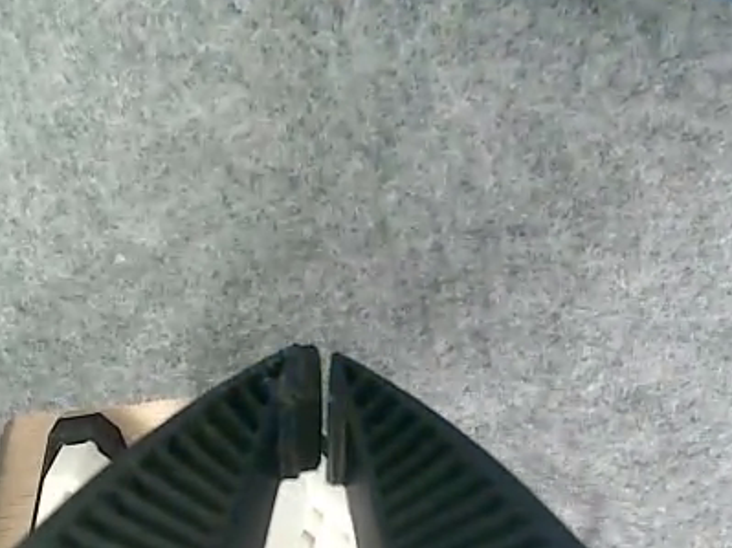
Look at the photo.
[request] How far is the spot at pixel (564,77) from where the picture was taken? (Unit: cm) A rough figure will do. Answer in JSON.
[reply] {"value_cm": 19}
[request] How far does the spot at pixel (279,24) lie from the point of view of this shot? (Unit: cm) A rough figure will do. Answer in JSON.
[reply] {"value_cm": 18}
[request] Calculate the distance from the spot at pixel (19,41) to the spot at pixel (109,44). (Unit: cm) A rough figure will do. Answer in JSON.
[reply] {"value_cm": 2}
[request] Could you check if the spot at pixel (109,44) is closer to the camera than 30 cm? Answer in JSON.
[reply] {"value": true}
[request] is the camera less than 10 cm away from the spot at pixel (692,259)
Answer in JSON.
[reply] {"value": false}
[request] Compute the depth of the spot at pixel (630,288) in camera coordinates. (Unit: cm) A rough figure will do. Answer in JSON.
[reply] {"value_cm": 21}
